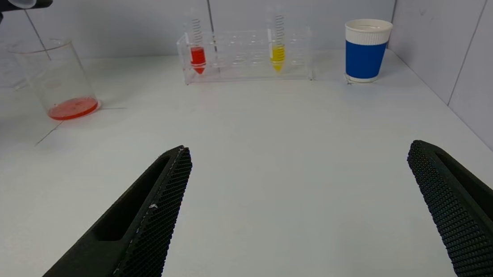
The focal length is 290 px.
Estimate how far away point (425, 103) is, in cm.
45.2
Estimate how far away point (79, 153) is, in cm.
37.5
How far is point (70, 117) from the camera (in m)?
0.447
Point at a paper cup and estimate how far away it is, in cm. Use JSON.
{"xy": [367, 31], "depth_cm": 45.4}
